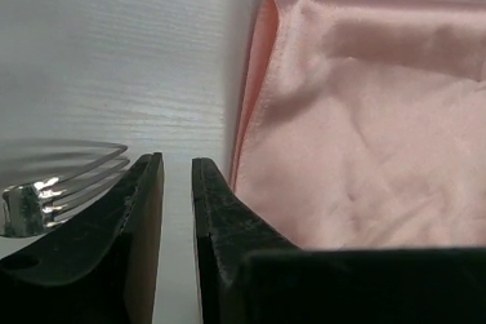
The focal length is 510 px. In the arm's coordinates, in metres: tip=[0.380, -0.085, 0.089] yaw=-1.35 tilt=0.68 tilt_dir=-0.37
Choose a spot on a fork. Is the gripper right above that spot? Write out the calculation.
Fork: at (61, 182)
Spot straight below the gripper: (107, 90)
Gap right in the image ≈ -0.024 m
Gap up in the image ≈ -0.038 m
Image right, in the arm's axes = (cos(yaw), sin(yaw)) = (cos(-1.35), sin(-1.35)) = (0.219, -0.976)
Image up, in the arm's axes = (-sin(yaw), cos(yaw)) = (0.976, 0.219)
Move = gap right · image right + gap up · image up = -0.024 · (0.219, -0.976) + (-0.038) · (0.976, 0.219) = (-0.042, 0.015) m
Goal = tip + move = (0.380, -0.085) + (-0.042, 0.015) = (0.338, -0.070) m
Distance to move = √((-0.042)² + 0.015²) = 0.045 m
Lined up (within 0.02 m)? 0.045 ≥ 0.02, so no
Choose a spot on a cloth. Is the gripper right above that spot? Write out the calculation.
Cloth: at (400, 111)
Spot straight below the gripper: (107, 90)
Gap right in the image ≈ 0.171 m
Gap up in the image ≈ -0.035 m
Image right, in the arm's axes = (cos(yaw), sin(yaw)) = (cos(-1.35), sin(-1.35)) = (0.219, -0.976)
Image up, in the arm's axes = (-sin(yaw), cos(yaw)) = (0.976, 0.219)
Move = gap right · image right + gap up · image up = 0.171 · (0.219, -0.976) + (-0.035) · (0.976, 0.219) = (0.003, -0.175) m
Goal = tip + move = (0.380, -0.085) + (0.003, -0.175) = (0.383, -0.260) m
Distance to move = √(0.003² + (-0.175)²) = 0.175 m
Lined up (within 0.02 m)? 0.175 ≥ 0.02, so no
